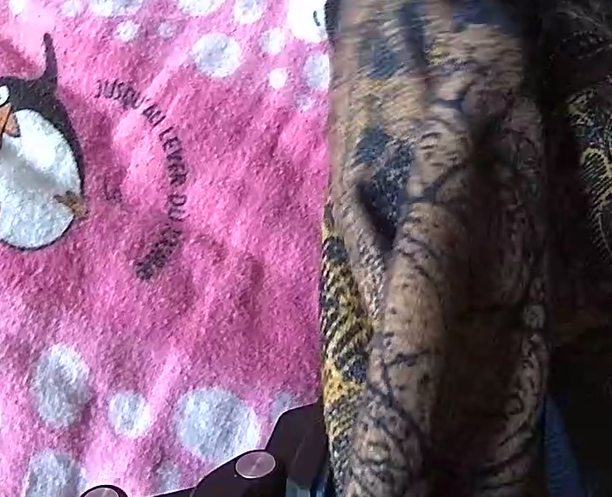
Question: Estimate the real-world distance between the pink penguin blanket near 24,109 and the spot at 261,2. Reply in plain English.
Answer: approx 70 mm

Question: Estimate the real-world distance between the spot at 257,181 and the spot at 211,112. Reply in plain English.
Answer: approx 21 mm

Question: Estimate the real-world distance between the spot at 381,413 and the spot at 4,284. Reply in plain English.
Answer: approx 79 mm

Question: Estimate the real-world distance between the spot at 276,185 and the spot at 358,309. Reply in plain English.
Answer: approx 51 mm

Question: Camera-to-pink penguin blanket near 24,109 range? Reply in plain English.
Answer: Looks like 112 mm.

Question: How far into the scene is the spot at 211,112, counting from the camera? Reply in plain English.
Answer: Somewhere near 129 mm.

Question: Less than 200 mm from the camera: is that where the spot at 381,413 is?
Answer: Yes

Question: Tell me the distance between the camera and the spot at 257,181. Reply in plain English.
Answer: The spot at 257,181 sits about 130 mm away.

